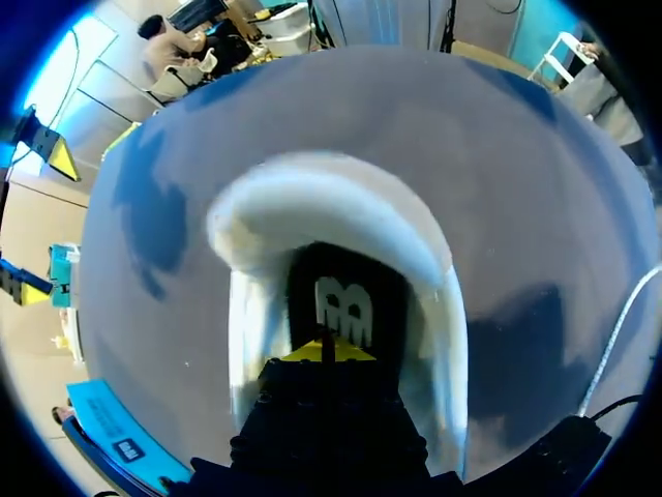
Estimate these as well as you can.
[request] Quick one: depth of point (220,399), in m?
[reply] It's about 0.160 m away.
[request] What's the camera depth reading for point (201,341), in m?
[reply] The camera is 0.173 m from point (201,341).
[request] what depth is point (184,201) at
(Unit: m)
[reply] It's 0.202 m away.
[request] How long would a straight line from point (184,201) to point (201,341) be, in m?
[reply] Close to 0.151 m.
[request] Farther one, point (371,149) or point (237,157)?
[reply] Point (237,157) lies farther out.
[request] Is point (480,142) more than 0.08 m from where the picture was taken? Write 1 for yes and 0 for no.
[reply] 1
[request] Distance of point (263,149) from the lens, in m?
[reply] Looks like 0.184 m.
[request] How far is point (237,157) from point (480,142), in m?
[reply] About 0.229 m apart.
